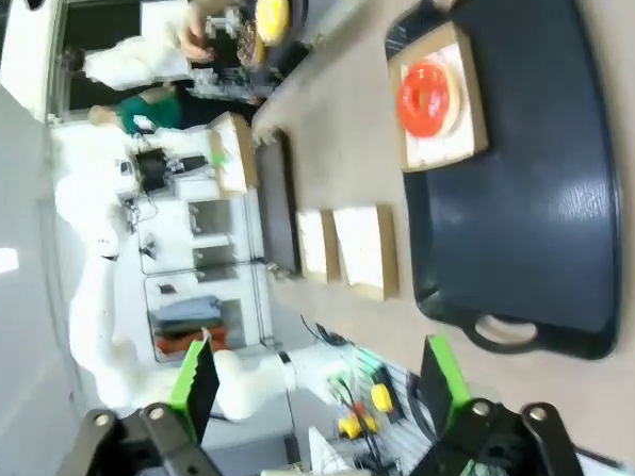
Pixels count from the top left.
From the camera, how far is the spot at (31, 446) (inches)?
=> Approx. 77.7 in
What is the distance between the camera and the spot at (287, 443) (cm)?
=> Approx. 437.4 cm
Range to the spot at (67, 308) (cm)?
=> Approx. 347.0 cm
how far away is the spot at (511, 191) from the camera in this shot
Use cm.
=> Approx. 35.3 cm
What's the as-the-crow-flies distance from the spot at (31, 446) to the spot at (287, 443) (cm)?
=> Approx. 313.3 cm
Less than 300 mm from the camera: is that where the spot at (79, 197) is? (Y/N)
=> N
